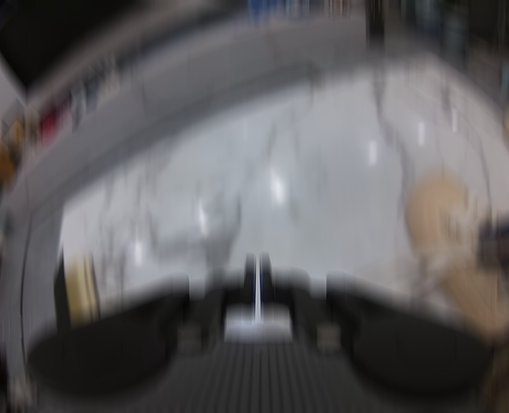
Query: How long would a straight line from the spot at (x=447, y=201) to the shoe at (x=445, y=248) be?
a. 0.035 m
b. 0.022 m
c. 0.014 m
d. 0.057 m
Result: d
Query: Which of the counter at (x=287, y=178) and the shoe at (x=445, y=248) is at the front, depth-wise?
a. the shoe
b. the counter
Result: a
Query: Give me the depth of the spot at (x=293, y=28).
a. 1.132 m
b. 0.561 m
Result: a
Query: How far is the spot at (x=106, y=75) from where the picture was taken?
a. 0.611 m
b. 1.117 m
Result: b
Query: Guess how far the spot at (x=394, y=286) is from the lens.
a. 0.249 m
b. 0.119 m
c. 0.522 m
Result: a
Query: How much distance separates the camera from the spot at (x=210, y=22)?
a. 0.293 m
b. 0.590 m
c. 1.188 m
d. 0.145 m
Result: c
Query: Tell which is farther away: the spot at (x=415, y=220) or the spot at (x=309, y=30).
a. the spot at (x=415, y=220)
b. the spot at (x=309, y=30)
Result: b
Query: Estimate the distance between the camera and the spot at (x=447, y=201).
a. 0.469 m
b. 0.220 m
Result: b
